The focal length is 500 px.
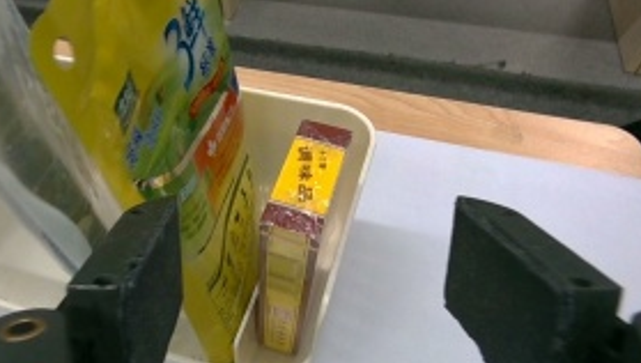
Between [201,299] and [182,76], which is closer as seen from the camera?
[182,76]

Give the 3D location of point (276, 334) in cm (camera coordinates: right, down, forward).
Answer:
(-2.3, 7.9, 25.3)

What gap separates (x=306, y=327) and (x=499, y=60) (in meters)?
1.338

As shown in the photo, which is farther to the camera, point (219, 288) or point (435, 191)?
point (435, 191)

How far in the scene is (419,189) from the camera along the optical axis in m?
0.355

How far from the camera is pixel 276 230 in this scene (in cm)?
18.5

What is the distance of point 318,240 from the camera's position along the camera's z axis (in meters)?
0.184

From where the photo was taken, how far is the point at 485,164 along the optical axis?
372 millimetres

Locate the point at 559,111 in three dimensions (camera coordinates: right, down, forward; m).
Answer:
(0.586, -0.172, 1.299)

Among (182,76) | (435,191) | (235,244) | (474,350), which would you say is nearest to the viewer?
(182,76)

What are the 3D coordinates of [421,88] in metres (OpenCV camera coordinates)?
(0.259, -0.242, 1.343)

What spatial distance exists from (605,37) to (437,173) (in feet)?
4.561

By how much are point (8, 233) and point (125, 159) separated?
22.9 cm

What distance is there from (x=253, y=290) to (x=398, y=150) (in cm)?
18.4

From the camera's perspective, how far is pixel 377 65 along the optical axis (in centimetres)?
140.0

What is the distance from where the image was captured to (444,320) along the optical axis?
29.3cm

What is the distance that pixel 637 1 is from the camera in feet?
4.638

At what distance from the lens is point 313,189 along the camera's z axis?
192mm

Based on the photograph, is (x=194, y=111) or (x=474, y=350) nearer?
(x=194, y=111)

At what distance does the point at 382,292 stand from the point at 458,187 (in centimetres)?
10.1

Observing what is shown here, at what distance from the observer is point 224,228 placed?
205 mm

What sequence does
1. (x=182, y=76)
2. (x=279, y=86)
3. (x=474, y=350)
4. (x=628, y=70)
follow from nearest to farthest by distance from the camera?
(x=182, y=76) → (x=474, y=350) → (x=279, y=86) → (x=628, y=70)

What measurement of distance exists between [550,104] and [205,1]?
1.295 m
